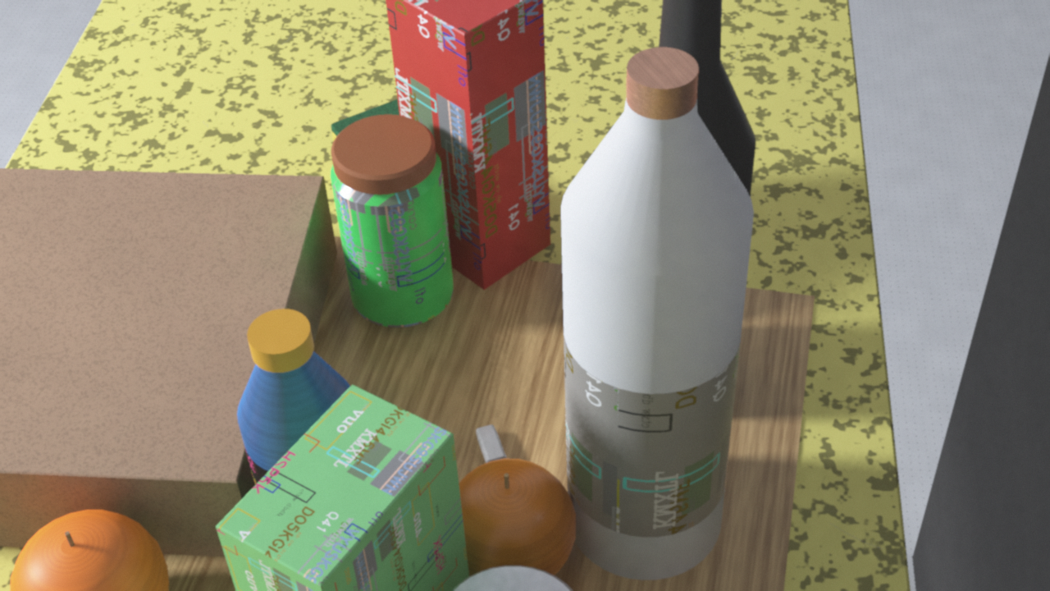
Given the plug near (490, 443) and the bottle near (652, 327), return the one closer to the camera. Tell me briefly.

Going with the bottle.

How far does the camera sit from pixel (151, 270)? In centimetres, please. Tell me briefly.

Roughly 86.3 cm from the viewpoint.

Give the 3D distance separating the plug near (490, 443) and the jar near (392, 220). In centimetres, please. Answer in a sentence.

My estimate is 14.7 cm.

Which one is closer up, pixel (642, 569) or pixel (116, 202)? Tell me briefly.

Closer: pixel (642, 569)

